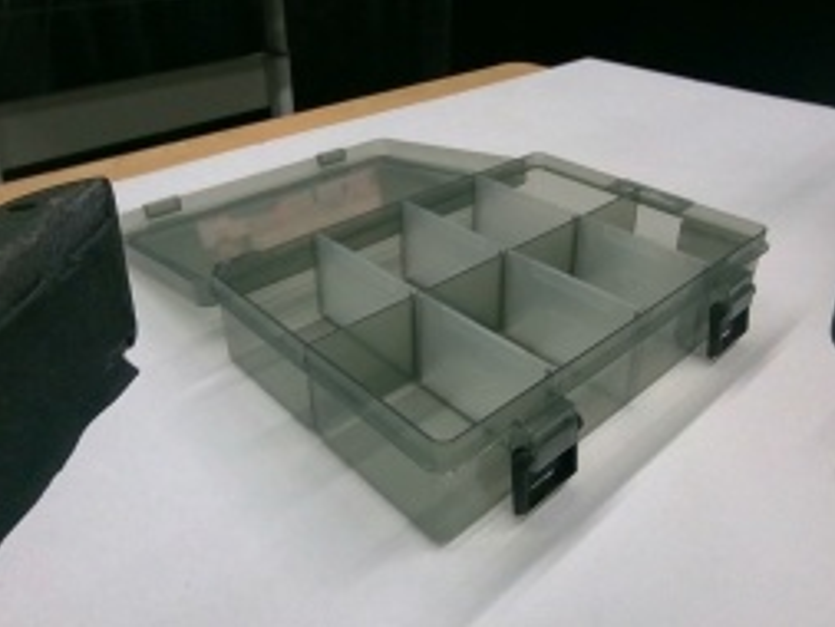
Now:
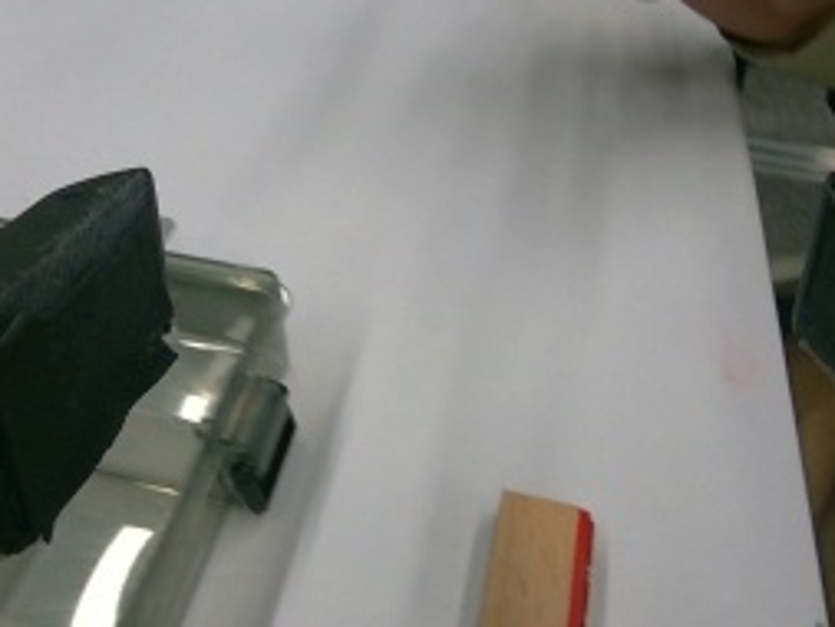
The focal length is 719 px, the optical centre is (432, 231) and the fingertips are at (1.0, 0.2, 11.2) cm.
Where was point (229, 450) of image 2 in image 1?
[714, 293]
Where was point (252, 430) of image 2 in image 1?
[729, 290]
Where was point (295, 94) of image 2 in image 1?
[768, 189]
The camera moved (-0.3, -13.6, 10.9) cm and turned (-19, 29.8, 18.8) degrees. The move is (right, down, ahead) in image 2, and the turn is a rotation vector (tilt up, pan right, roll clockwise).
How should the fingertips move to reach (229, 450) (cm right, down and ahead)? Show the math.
In image 1: (714, 293)
Lens distortion: small
With the camera's turn undone = (714, 293) rotated by (19, -29.8, -18.8) degrees = (297, 21)
Shift in y = 21 − 450 = -429 px
Pixels from centre = 21 − 231 = -210 px
Depth = (focal length × move down − pixels from centre × move ahead) / shift = (719 × (-13.6) − (-210) × 10.9) / (-429) = (-9778.4 − (-2289)) / (-429) = -7489.4 / (-429) = 17.5 cm
Right of the camera = (x − centre x) × depth / focal length = (229 − 432) × 17.5 / 719 = -4.9 cm
Down from the camera = (y − centre y) × depth / focal length = (450 − 231) × 17.5 / 719 = 5.3 cm
Offset = (right, down, depth) − fingertips = (-4.9, 5.3, 17.5) − (1.0, 0.2, 11.2) = (-5.9, 5.1, 6.3) cm
Is that point where the fingertips would close? no
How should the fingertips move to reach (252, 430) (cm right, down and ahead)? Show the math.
In image 1: (729, 290)
Lens distortion: small
With the camera's turn undone = (729, 290) rotated by (19, -29.8, -18.8) degrees = (309, 14)
Shift in y = 14 − 430 = -416 px
Pixels from centre = 14 − 231 = -217 px
Depth = (focal length × move down − pixels from centre × move ahead) / shift = (719 × (-13.6) − (-217) × 10.9) / (-416) = (-9778.4 − (-2365.3)) / (-416) = -7413.1 / (-416) = 17.8 cm
Right of the camera = (x − centre x) × depth / focal length = (252 − 432) × 17.8 / 719 = -4.5 cm
Down from the camera = (y − centre y) × depth / focal length = (430 − 231) × 17.8 / 719 = 4.9 cm
Offset = (right, down, depth) − fingertips = (-4.5, 4.9, 17.8) − (1.0, 0.2, 11.2) = (-5.5, 4.7, 6.6) cm
Is that point where the fingertips would close? no
